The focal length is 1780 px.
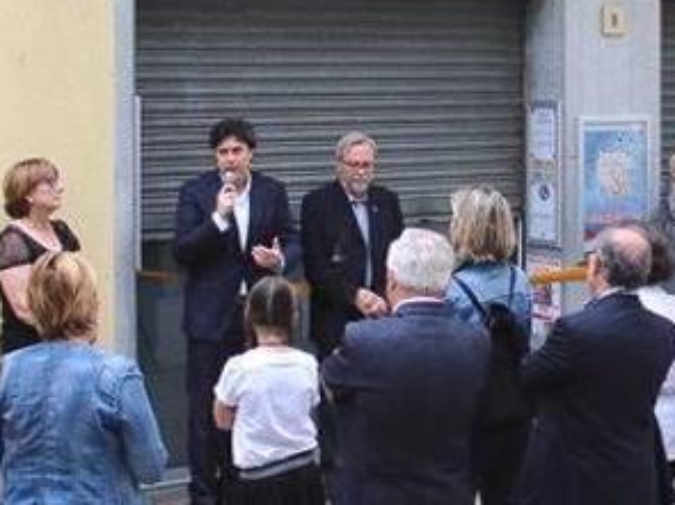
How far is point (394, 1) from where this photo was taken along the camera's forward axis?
1007 centimetres

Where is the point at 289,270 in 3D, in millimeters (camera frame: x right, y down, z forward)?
(-236, 89, 8998)

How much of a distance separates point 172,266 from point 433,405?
4.17 m

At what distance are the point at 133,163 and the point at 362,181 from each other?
3.69 feet

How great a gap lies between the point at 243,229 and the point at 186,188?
1.12 feet

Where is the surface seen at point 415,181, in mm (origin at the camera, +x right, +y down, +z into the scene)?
(454, -413, 10388)

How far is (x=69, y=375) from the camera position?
514cm

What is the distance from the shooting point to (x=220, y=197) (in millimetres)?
8528

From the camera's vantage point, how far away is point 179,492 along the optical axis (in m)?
9.36

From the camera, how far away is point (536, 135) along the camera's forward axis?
10.6 metres

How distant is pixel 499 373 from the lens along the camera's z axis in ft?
19.1

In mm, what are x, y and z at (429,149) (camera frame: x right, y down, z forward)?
(535, -602, 10407)

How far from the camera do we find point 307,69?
9.82 meters

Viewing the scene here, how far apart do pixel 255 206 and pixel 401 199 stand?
1903 mm

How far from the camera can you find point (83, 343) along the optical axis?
5.25 m

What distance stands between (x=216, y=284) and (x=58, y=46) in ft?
4.41

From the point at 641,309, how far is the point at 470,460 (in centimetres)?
74

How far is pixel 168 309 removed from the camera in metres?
9.49
